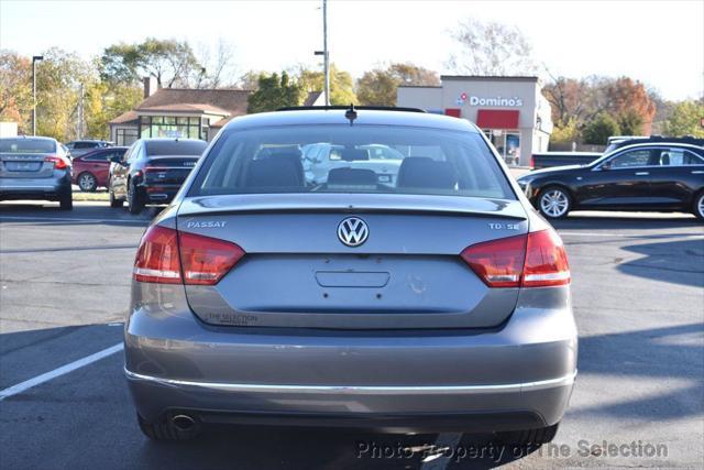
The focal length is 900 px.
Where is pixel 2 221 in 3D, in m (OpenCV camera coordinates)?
(-6.49, -0.25, 16.83)

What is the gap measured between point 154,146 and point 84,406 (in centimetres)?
1331

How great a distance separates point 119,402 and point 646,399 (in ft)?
10.6

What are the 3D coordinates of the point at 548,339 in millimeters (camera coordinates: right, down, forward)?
(791, 421, 3645)

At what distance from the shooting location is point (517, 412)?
3.64 m

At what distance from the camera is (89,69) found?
2795 inches

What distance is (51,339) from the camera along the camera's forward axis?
23.3 feet

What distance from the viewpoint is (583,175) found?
60.1 ft

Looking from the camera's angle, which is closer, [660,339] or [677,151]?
[660,339]

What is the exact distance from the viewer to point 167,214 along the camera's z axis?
3.95m

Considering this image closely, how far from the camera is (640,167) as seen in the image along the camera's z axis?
1816 centimetres

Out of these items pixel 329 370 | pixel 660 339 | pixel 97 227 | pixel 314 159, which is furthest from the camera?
pixel 97 227

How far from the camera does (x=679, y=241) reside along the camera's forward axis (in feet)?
48.1

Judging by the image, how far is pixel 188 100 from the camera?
73.0 metres

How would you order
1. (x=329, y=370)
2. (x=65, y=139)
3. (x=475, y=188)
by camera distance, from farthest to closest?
(x=65, y=139) → (x=475, y=188) → (x=329, y=370)

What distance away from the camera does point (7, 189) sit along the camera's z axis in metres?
18.0

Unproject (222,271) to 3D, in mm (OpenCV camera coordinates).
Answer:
(-520, 146, 3643)

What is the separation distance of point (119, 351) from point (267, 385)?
3.45 m

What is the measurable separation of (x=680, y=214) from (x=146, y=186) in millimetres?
11744

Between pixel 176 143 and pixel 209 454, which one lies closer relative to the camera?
pixel 209 454

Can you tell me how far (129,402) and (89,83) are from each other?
233 feet

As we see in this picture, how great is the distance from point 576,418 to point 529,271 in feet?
6.12

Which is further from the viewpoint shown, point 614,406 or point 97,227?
point 97,227
